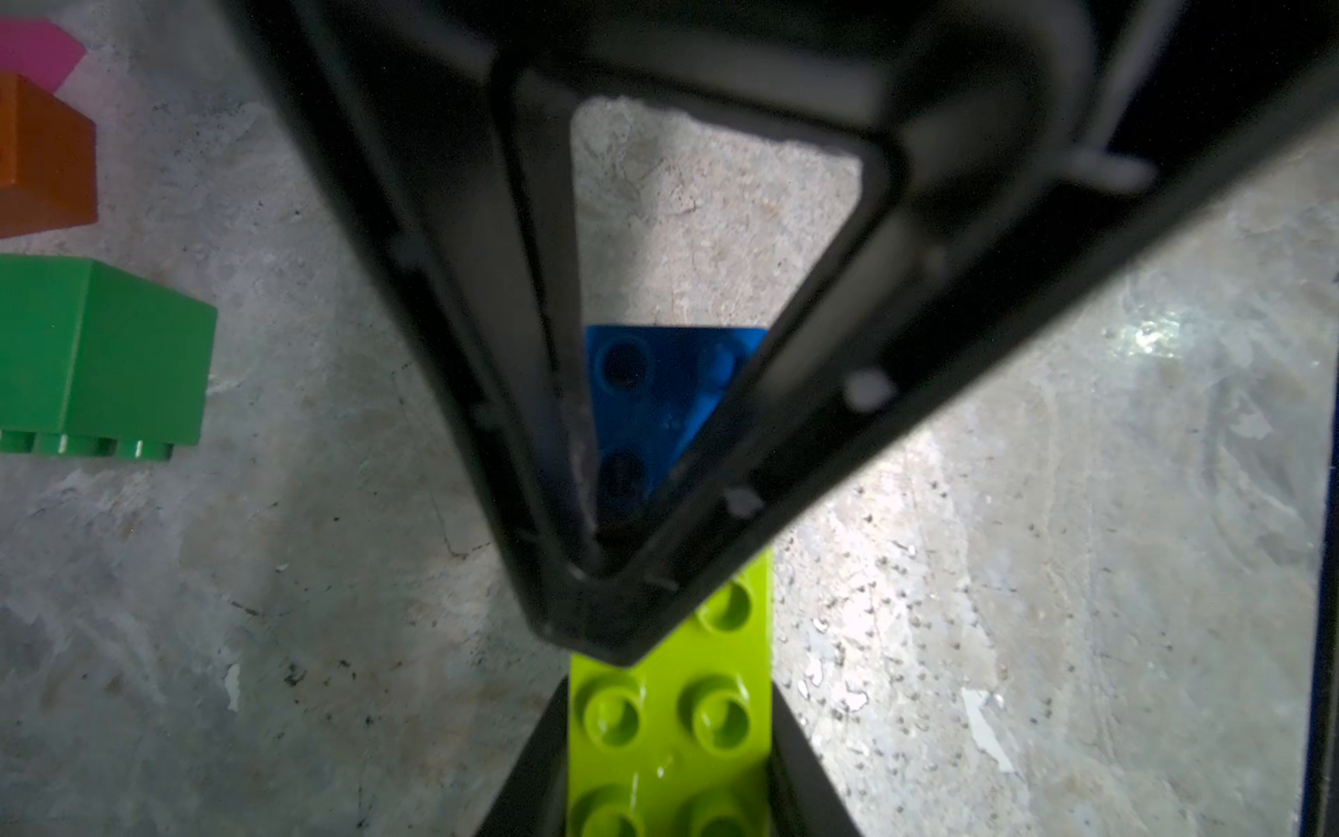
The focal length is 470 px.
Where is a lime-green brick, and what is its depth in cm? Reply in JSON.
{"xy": [671, 741], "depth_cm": 7.2}
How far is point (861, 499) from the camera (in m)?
0.128
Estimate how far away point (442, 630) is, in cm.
12.9
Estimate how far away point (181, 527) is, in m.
0.134
